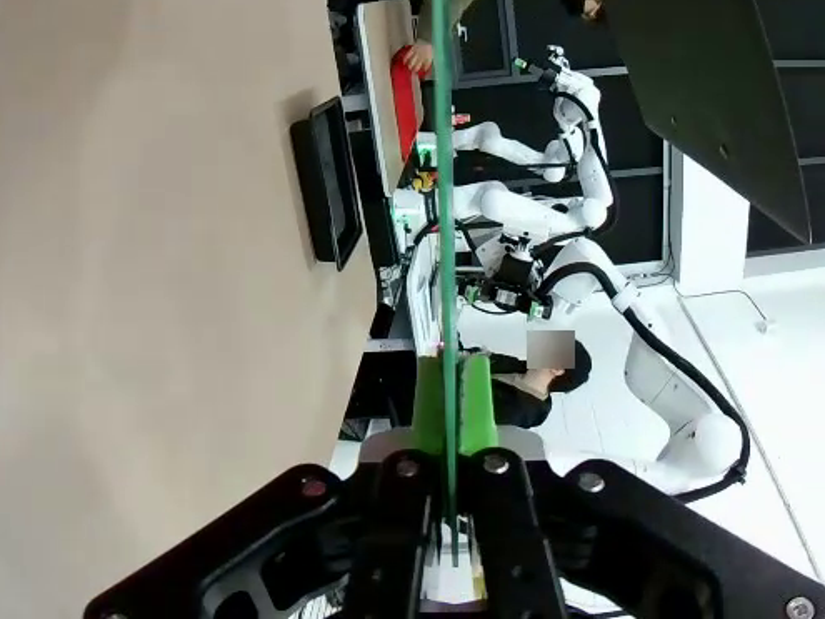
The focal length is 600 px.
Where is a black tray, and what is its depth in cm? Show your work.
Pixel: (319, 135)
Endpoints: (314, 110), (342, 267)
Size in the image = √((342 - 314)² + (267 - 110)²) = 159 px
Actual size ≈ 18.8 cm
Depth = focal length × actual size / size in the image = 600 × 18.8 / 159 = 70.9 cm
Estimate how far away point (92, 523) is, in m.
0.24
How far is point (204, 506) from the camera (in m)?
0.36
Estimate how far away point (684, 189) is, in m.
4.56
